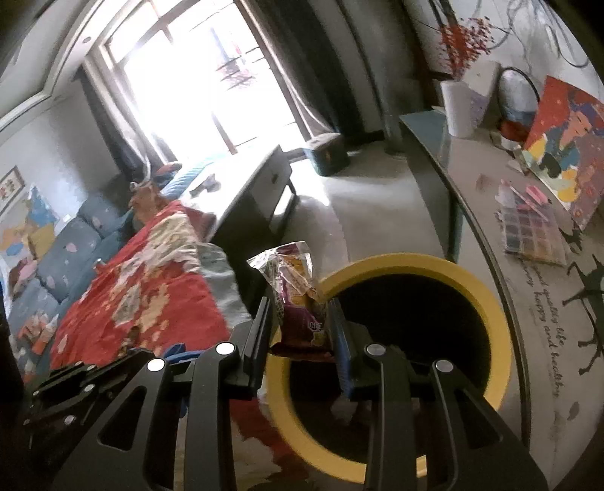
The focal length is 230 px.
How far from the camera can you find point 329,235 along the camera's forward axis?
3.874 feet

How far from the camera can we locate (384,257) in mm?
288

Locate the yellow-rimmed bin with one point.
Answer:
(470,294)

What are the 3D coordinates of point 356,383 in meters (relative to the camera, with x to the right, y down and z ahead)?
(0.019, 0.045, 0.066)

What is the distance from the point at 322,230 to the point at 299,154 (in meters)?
1.210

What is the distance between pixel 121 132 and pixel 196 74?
1.056 meters

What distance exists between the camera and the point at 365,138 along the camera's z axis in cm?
173.6

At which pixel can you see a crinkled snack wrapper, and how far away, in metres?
(298, 298), 0.104 metres

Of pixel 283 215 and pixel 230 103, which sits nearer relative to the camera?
pixel 283 215

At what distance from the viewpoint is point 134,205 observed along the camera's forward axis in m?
0.889

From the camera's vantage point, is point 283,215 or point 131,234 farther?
point 131,234

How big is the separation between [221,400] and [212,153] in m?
2.405

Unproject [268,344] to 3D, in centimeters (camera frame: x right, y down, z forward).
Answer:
(-1.4, 4.1, 9.3)

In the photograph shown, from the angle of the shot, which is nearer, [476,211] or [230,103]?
[476,211]

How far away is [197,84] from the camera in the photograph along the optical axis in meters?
1.757

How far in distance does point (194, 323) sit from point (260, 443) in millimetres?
159

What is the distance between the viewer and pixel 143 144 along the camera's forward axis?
2.020m

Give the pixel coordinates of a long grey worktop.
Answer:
(487, 242)

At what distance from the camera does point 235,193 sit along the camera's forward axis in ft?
3.137

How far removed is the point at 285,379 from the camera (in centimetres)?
23.2
